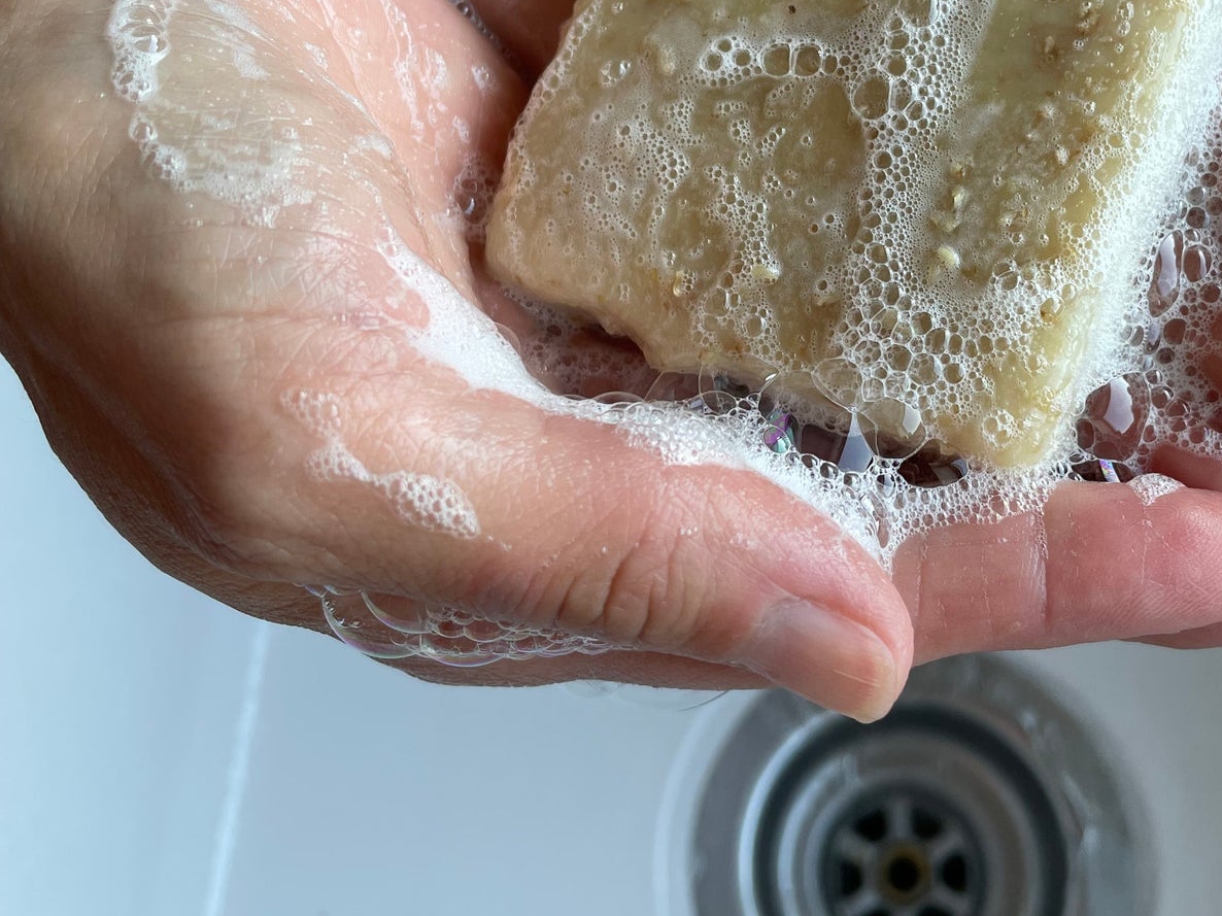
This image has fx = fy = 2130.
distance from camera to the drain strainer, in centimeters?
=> 52
